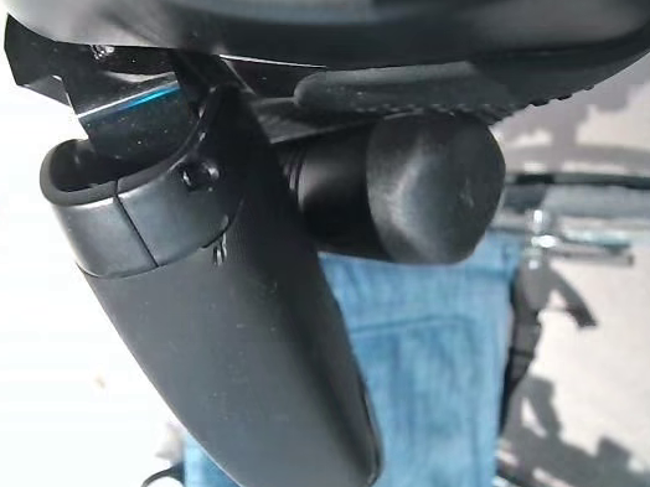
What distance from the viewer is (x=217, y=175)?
6.5cm

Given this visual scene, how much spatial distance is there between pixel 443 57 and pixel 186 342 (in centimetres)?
6.8

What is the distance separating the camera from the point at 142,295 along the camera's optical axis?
0.069m

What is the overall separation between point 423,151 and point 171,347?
0.214ft

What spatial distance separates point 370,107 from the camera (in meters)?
0.076

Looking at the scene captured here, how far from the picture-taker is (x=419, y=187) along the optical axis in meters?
0.080

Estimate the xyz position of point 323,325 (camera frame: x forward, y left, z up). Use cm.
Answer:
(8.4, 0.1, -1.8)

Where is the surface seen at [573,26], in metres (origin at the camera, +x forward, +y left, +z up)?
(0.053, -0.034, 0.030)

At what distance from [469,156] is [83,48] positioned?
75 millimetres

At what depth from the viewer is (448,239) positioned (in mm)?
85

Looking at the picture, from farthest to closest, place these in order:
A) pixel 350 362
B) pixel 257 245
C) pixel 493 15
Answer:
pixel 350 362 > pixel 257 245 > pixel 493 15

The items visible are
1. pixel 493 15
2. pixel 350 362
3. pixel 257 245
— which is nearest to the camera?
pixel 493 15

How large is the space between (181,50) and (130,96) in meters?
0.011

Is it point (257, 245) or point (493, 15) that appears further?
point (257, 245)

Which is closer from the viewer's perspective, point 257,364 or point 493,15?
point 493,15

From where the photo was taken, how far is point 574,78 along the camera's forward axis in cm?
6.3

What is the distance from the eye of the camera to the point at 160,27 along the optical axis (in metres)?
0.054

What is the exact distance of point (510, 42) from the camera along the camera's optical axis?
0.181 ft

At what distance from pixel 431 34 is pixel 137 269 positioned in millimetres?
60

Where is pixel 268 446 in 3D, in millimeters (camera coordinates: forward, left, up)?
(87, 13, -48)

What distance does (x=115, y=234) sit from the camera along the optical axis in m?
0.062

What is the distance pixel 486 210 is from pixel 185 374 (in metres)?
0.086

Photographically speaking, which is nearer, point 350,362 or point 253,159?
point 253,159
